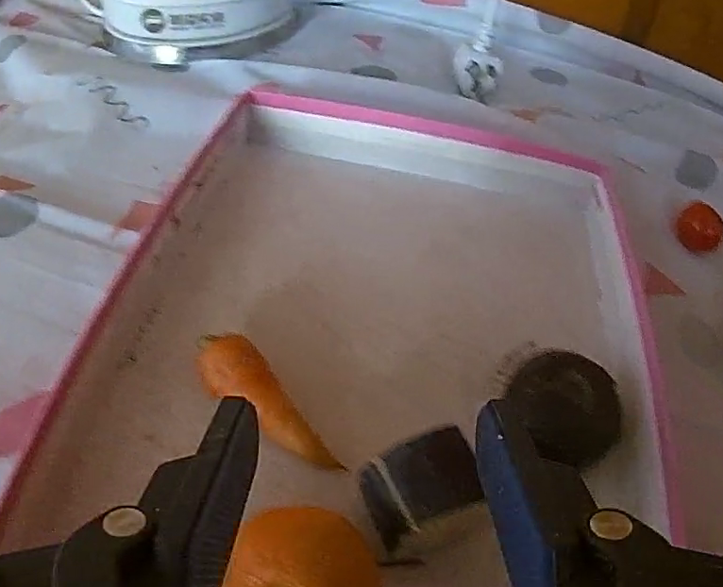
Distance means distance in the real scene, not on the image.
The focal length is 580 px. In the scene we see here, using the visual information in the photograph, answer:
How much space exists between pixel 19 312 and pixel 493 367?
0.619 ft

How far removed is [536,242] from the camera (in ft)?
0.868

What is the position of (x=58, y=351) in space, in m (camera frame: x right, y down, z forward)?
(-0.114, 0.023, 0.197)

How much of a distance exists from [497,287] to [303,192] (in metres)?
0.100

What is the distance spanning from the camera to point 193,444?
0.178m

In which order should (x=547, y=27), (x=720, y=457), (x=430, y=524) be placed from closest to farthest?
(x=430, y=524)
(x=720, y=457)
(x=547, y=27)

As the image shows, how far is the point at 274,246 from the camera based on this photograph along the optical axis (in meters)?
0.242

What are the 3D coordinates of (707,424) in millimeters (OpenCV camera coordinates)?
(146, 58, 210)

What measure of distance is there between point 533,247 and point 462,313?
5.9cm

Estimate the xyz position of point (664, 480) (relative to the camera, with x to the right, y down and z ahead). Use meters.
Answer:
(0.095, 0.060, 0.159)

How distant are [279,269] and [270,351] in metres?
0.041

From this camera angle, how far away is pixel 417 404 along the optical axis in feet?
0.656

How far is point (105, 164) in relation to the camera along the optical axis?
269mm

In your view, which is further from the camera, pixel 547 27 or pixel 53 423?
pixel 547 27

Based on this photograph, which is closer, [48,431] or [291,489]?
[48,431]

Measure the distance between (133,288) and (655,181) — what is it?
29.5cm

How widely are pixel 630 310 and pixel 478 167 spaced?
0.363 ft

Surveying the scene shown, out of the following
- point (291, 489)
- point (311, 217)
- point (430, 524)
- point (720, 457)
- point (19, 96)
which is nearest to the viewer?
point (430, 524)

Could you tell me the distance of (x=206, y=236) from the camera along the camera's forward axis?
0.241 meters

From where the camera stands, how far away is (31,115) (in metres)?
0.295

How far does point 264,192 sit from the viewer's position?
0.265 m

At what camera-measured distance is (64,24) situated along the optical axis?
1.248 ft

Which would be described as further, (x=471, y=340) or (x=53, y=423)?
(x=471, y=340)
